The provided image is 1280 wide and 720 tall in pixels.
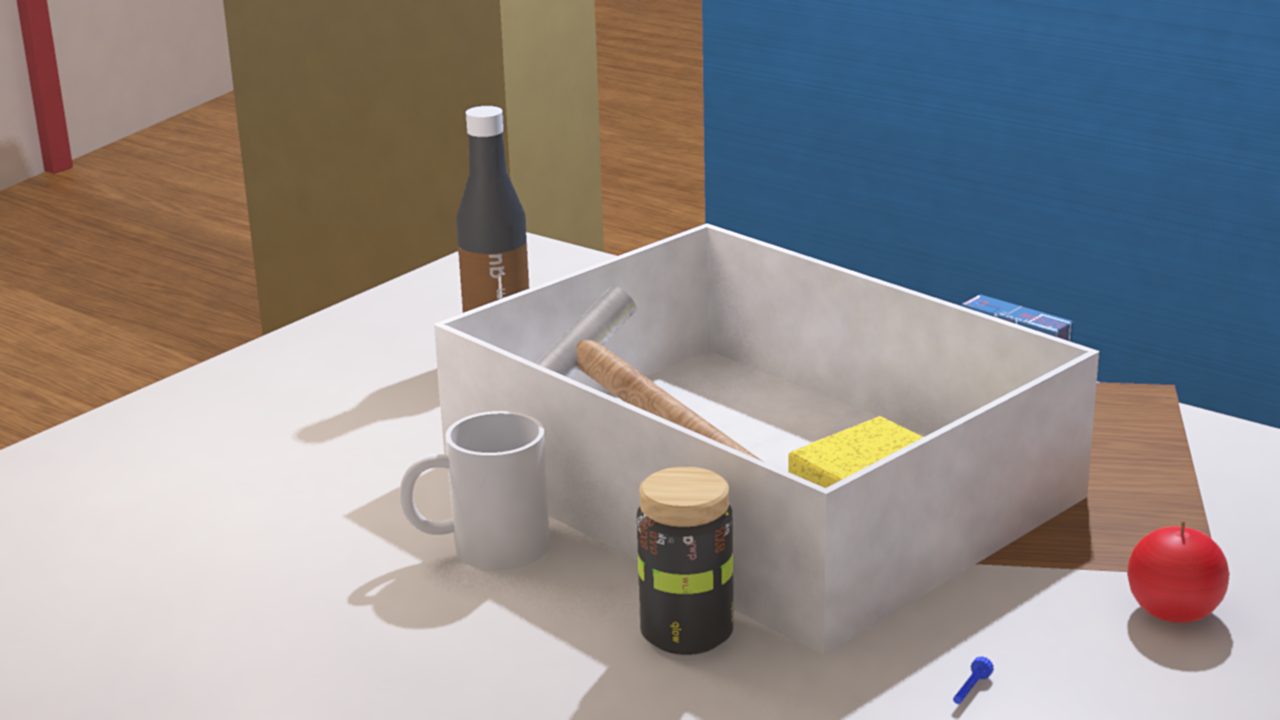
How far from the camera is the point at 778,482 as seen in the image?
1.235 m

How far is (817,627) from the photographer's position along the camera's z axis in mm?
1251

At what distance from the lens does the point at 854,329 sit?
156.0cm

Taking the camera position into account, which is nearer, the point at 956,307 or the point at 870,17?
the point at 956,307

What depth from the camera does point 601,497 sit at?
4.532ft

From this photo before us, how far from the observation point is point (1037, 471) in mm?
1379

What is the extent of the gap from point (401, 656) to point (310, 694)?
0.224 feet

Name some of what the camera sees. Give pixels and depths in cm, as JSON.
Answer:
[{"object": "jar", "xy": [685, 560], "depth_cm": 122.3}, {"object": "mug", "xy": [490, 490], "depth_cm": 134.0}]

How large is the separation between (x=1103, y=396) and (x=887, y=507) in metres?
0.414

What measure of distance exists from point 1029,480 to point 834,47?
2.802 feet

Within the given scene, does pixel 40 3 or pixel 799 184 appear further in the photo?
pixel 40 3

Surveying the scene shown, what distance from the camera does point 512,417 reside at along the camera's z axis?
138.9 cm

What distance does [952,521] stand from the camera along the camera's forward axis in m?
1.318

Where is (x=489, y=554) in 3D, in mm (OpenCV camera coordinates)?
(-107, 139, 1362)

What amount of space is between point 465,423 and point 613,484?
0.383 feet

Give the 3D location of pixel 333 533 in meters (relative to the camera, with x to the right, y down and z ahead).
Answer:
(-0.228, 0.129, 1.422)

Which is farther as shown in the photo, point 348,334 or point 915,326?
point 348,334

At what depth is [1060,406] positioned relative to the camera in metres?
1.376
